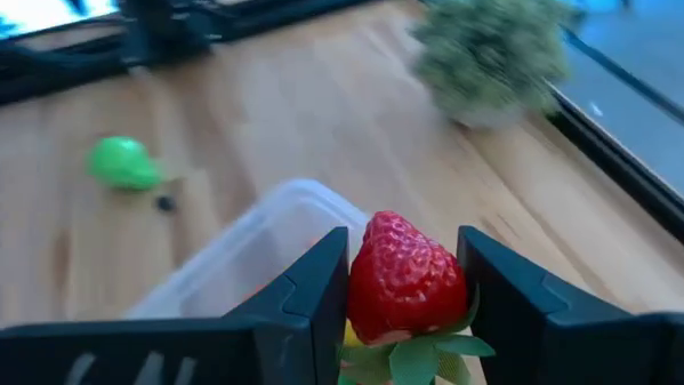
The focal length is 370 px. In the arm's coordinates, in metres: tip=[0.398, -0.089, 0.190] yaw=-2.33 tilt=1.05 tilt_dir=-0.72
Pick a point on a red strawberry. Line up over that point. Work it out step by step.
Red strawberry: at (407, 277)
Going straight down, the gripper lands at: (407, 244)
Gap right in the image ≈ -0.001 m
Gap up in the image ≈ -0.016 m
Image right, in the arm's axes = (cos(yaw), sin(yaw)) = (cos(-2.33), sin(-2.33)) = (-0.688, -0.725)
Image up, in the arm's axes = (-sin(yaw), cos(yaw)) = (0.725, -0.688)
Move = gap right * image right + gap up * image up = -0.001 * (-0.688, -0.725) + (-0.016) * (0.725, -0.688) = (-0.011, 0.012) m
Target = tip + move = (0.398, -0.089) + (-0.011, 0.012) = (0.387, -0.077) m
Distance to move = sqrt((-0.011)^2 + 0.012^2) = 0.016 m
Lined up before the move (within 0.02 m)? 0.016 < 0.02, so yes
